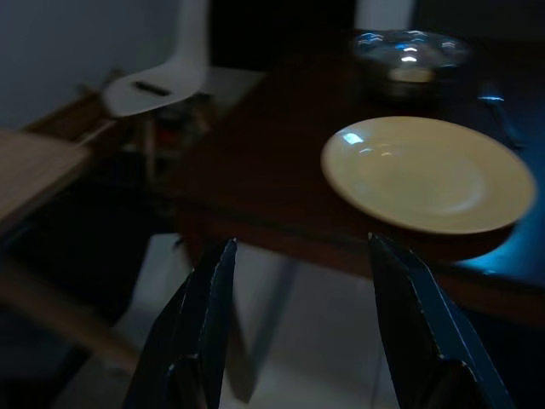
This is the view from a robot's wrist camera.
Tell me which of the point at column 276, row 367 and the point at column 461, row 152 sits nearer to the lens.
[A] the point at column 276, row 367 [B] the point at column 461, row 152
B
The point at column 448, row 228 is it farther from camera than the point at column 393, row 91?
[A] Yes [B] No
B
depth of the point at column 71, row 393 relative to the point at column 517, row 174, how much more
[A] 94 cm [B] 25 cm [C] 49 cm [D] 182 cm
C
